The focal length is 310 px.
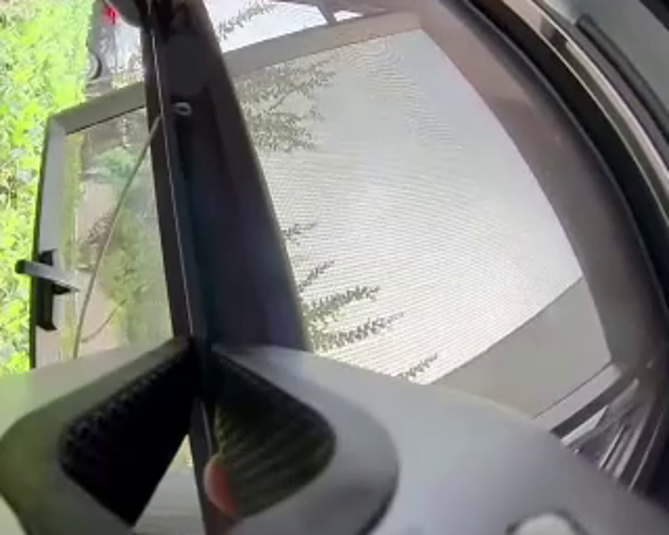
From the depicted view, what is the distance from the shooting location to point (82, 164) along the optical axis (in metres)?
0.407

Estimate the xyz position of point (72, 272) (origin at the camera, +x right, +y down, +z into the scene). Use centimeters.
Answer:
(-37.9, 3.0, 36.9)

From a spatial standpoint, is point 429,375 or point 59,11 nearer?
point 429,375

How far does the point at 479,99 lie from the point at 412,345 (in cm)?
40.6

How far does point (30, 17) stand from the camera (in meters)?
0.337

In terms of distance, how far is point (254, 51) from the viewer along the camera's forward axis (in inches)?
17.72

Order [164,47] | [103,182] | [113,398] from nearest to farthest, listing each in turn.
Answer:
[113,398]
[164,47]
[103,182]

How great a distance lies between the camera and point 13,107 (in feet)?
1.216

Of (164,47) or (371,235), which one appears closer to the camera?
(164,47)

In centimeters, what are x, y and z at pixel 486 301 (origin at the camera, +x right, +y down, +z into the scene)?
(19.8, 4.9, 44.4)

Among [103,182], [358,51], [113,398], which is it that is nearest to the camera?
[113,398]

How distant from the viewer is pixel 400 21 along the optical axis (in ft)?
1.680

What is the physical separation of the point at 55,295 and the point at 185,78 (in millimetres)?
398

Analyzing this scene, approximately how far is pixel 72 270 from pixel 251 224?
1.403 ft

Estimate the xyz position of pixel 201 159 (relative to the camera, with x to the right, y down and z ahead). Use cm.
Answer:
(-5.4, -4.5, 12.0)

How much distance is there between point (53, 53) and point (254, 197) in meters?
1.028

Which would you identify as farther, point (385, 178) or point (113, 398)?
point (385, 178)

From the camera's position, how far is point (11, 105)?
1.182 feet

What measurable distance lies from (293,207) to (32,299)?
15.47 inches

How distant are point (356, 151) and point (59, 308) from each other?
0.493m

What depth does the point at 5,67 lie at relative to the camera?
0.293m

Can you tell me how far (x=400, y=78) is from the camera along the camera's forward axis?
507mm

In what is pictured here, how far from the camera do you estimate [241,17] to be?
1.320 ft
